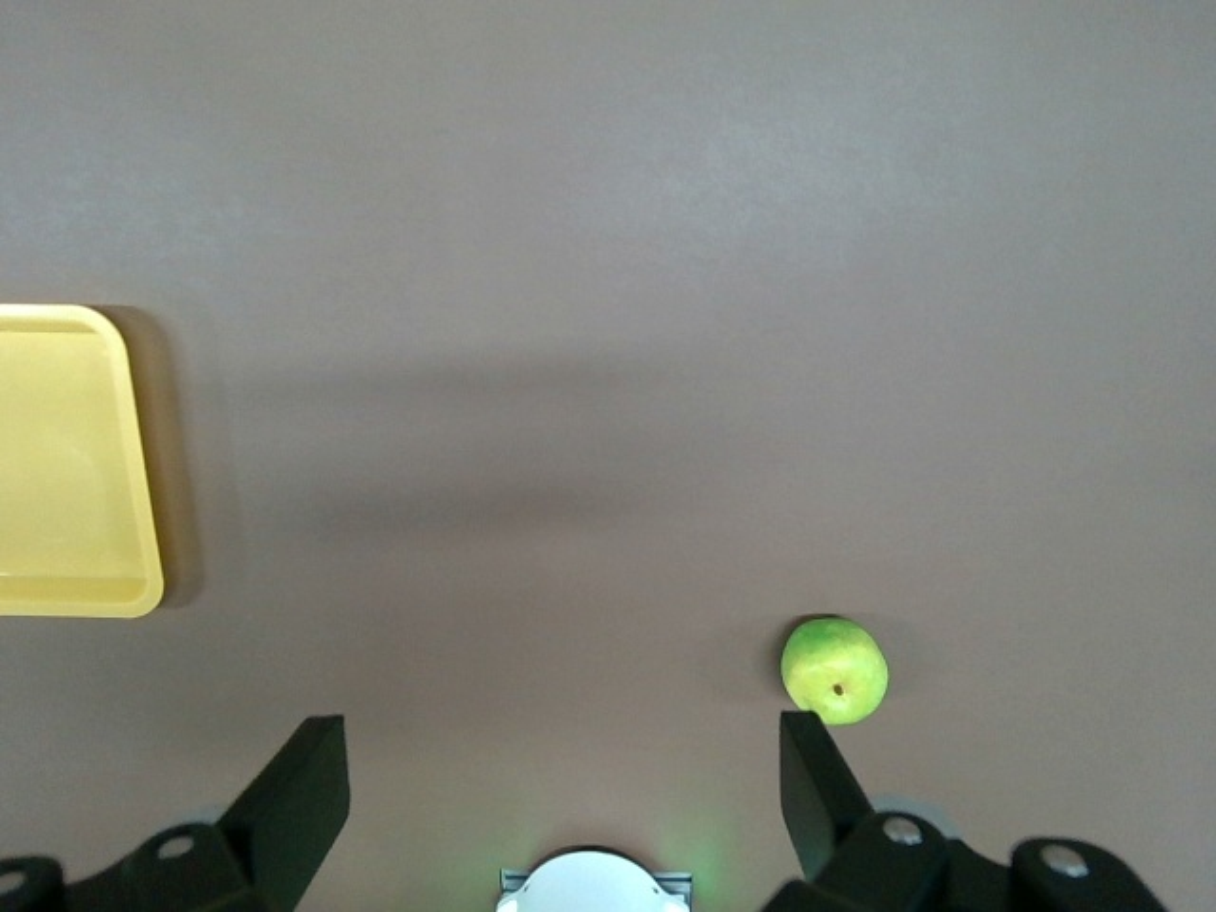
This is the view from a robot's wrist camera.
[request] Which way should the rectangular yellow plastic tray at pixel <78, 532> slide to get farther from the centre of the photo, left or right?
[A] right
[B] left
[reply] B
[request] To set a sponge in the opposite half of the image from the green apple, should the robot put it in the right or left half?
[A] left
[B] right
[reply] A
